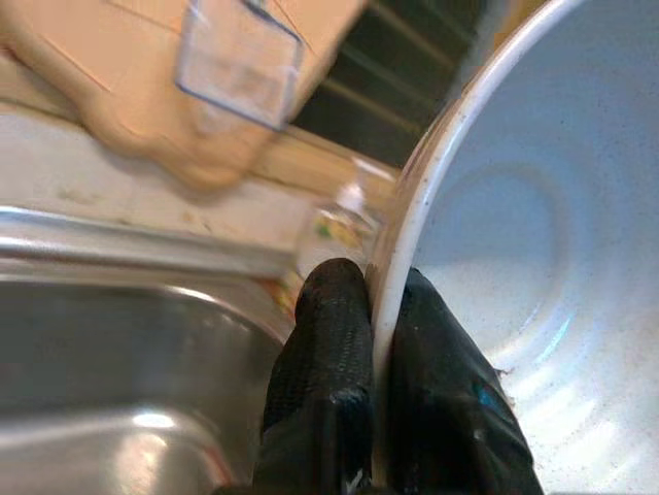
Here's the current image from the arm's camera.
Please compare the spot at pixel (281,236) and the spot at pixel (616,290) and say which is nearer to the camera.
the spot at pixel (616,290)

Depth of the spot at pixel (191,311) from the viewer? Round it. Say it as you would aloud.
sixteen inches

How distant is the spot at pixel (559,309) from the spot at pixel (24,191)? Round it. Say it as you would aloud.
seventeen inches

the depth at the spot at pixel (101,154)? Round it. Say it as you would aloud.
sixteen inches

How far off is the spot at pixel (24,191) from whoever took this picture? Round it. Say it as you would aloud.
fifteen inches

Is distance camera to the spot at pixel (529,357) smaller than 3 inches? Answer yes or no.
no

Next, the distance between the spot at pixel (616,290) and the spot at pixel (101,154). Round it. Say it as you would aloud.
seventeen inches

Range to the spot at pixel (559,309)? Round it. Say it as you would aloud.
six inches

